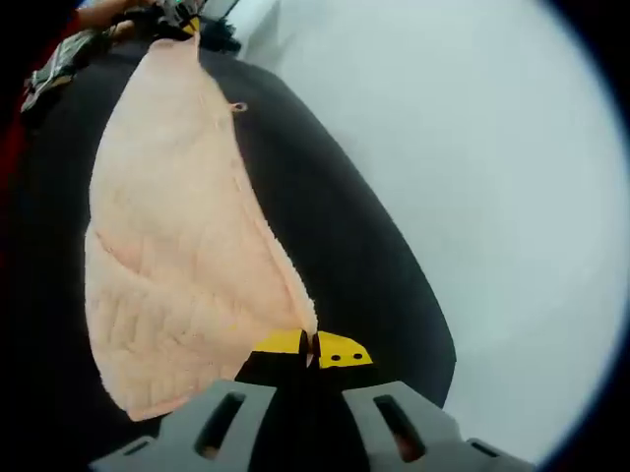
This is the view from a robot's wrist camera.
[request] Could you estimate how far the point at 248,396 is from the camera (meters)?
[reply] about 0.049m
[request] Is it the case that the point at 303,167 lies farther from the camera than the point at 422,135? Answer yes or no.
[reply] no
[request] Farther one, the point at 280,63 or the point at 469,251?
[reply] the point at 280,63
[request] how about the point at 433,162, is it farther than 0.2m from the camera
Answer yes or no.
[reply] yes
